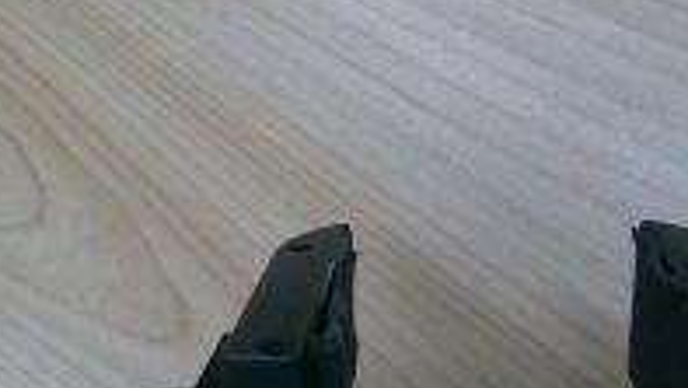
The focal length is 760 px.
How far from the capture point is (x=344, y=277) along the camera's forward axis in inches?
3.59

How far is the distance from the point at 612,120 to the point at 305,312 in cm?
7.5

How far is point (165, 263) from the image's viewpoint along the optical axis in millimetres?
135

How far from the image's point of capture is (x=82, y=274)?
138 mm

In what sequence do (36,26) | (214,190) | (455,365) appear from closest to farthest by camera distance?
(455,365) < (214,190) < (36,26)

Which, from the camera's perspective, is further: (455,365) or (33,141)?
(33,141)

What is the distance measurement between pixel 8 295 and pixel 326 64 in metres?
0.069

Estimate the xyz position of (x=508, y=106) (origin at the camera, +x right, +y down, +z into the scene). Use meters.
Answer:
(0.029, -0.015, 0.132)

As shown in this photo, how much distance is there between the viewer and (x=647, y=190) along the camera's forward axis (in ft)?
0.397

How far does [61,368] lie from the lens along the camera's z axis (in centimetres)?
13.2

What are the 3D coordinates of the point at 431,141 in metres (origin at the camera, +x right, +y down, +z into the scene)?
(0.015, -0.009, 0.132)

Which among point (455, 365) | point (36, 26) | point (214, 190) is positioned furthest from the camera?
point (36, 26)

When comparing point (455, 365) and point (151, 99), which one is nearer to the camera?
point (455, 365)

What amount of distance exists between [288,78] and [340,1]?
0.018 metres

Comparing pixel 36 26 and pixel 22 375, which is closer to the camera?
pixel 22 375

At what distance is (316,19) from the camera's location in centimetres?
14.7

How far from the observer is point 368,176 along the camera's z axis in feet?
0.435

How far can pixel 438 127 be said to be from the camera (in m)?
0.133

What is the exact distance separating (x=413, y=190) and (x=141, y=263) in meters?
0.049

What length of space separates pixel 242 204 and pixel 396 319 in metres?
0.035

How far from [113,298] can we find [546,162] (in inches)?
3.06

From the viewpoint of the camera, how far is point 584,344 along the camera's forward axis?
11.5cm

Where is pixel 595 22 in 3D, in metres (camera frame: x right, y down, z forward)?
(0.045, -0.031, 0.134)
